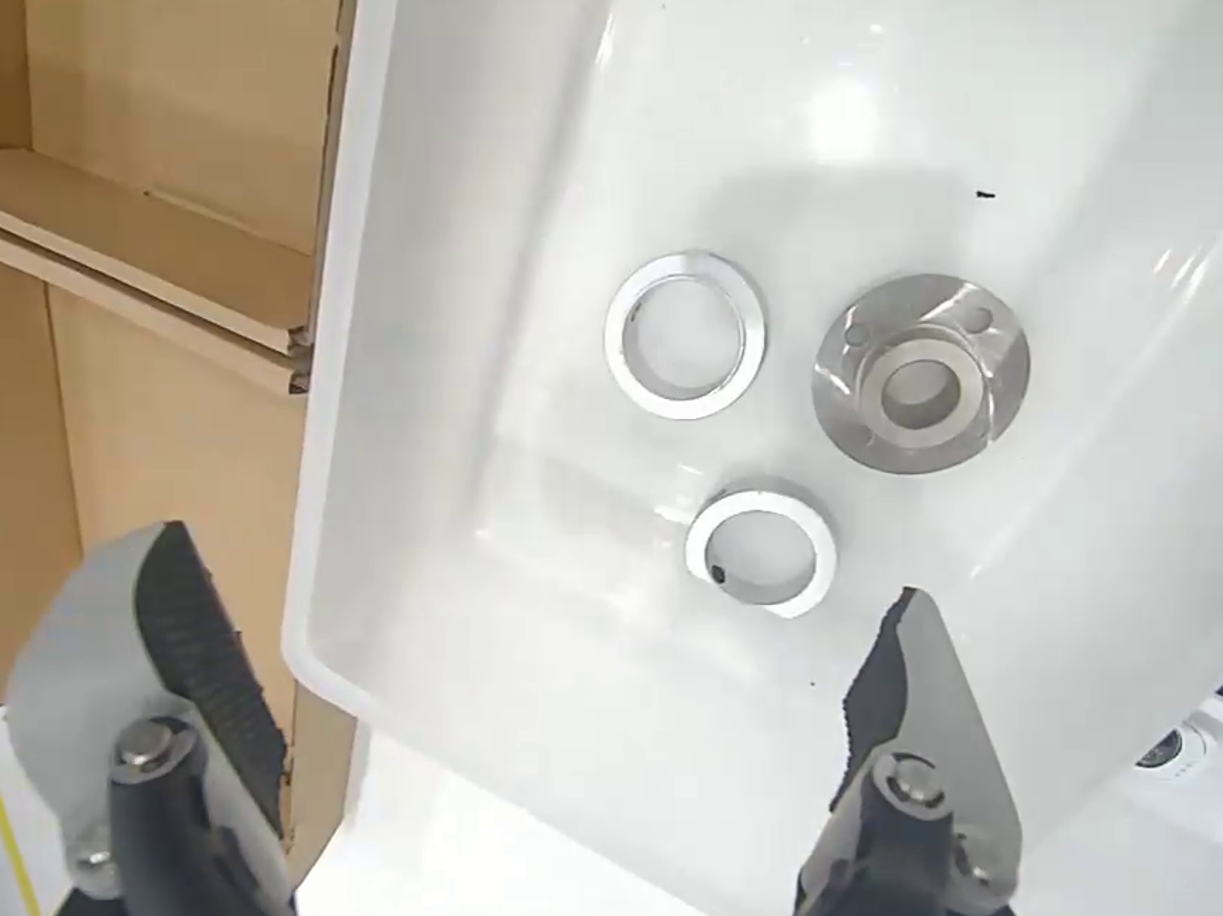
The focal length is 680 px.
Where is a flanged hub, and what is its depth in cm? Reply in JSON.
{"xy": [993, 364], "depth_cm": 17.7}
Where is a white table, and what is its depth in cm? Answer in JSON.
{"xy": [929, 13], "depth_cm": 16.0}
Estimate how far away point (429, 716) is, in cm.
22.4
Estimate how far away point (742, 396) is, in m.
0.219
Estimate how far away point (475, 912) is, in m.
0.414
